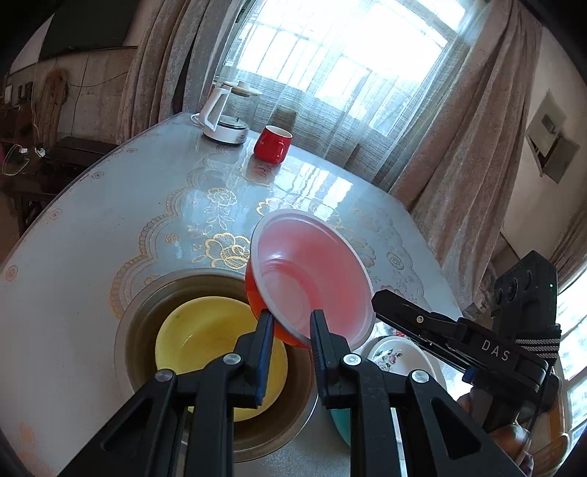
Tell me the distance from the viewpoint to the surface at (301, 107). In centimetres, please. ~88.7 cm
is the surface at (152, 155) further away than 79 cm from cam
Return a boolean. false
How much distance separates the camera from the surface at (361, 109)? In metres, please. ~0.871 m
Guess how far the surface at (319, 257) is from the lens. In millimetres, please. ~203 mm
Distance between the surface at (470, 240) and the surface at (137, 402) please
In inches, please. ~57.5 in
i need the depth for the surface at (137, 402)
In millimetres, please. ~50 mm
